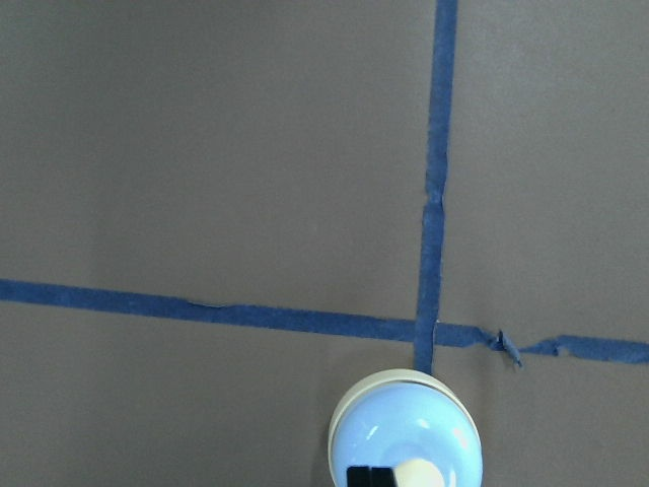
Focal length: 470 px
distance from camera to pixel (296,451)	21.2 centimeters
estimated 3D distance, pixel (44,105) to pixel (178,344)	13.2 centimeters
pixel (420,268) observed depth	21.5 centimeters
3D distance between pixel (420,268) and pixel (221,331)	9.6 centimeters
est. distance pixel (296,451) to pixel (401,89)	17.4 centimeters
